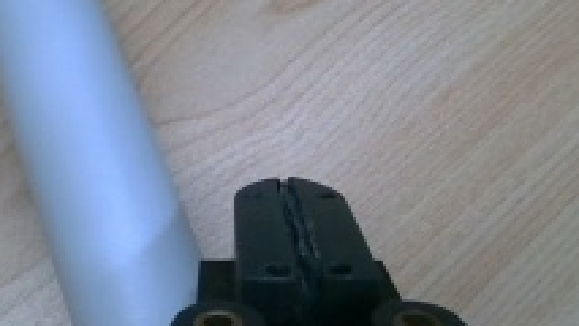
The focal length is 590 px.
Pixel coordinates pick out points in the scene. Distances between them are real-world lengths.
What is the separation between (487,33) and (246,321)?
0.108m

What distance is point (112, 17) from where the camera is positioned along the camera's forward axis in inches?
5.30

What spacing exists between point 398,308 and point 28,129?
0.077 m

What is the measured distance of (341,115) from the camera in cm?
13.5

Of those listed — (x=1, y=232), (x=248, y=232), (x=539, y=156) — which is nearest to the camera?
(x=248, y=232)

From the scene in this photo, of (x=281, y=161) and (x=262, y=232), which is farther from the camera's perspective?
(x=281, y=161)

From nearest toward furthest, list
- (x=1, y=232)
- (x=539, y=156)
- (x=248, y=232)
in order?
(x=248, y=232), (x=1, y=232), (x=539, y=156)

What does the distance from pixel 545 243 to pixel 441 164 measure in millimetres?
27

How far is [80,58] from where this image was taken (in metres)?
0.113

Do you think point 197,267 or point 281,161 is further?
point 281,161

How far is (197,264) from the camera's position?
9.2cm

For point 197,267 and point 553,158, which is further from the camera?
point 553,158

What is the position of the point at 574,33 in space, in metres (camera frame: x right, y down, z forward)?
(0.069, -0.031, 0.155)

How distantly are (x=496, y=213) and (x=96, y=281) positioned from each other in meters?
0.088

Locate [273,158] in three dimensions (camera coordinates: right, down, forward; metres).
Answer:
(-0.004, -0.001, 0.128)

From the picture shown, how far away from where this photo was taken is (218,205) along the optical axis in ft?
0.400

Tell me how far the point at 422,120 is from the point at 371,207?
0.081ft

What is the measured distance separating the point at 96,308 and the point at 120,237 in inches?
0.44

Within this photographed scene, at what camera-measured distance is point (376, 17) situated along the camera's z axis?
0.481 ft

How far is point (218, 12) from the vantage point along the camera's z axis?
140 millimetres

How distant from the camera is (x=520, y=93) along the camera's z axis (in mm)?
145

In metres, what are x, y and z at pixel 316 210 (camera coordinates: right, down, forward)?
(0.004, 0.007, 0.091)

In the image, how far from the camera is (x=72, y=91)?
0.361ft
